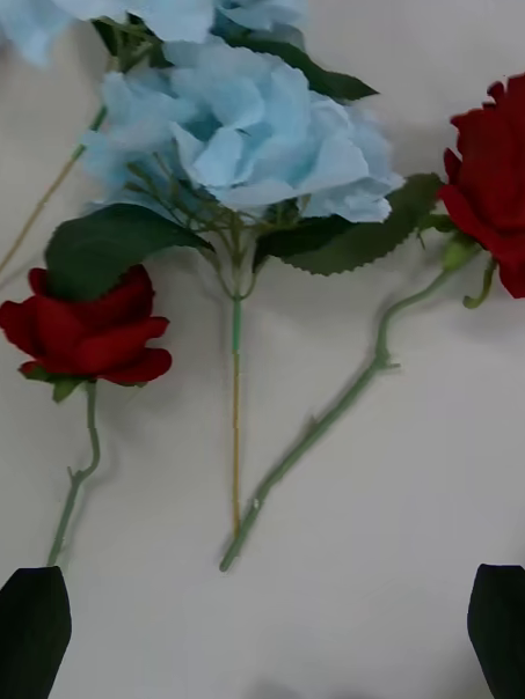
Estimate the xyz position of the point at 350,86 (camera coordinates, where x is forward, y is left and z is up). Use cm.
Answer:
(24.2, -4.7, 14.0)

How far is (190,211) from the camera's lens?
10.01 inches

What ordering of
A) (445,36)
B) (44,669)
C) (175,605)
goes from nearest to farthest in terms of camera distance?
1. (44,669)
2. (445,36)
3. (175,605)

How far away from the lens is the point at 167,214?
259mm

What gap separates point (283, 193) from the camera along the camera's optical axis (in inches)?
7.58

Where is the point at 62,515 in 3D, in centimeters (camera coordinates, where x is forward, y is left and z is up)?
(32.0, 14.3, -11.9)

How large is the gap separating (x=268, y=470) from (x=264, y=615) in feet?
0.315

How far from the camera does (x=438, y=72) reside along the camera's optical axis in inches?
9.76

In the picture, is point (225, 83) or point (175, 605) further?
point (175, 605)

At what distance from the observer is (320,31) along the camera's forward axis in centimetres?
26.1

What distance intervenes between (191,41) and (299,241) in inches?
3.88

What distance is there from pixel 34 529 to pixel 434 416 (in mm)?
289

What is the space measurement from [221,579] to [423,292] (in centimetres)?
22.0

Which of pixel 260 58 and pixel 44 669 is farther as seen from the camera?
pixel 260 58

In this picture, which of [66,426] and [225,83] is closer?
[225,83]

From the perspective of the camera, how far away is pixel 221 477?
0.952 ft

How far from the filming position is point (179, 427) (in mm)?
295

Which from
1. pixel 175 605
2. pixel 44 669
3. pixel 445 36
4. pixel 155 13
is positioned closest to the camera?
pixel 44 669

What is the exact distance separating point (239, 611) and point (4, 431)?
0.688ft

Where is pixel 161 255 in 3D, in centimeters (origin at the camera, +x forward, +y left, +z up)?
(29.2, 6.4, 6.0)

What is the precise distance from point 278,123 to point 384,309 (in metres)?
0.120

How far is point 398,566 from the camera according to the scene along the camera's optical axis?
0.876 feet

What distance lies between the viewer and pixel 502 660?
85 millimetres
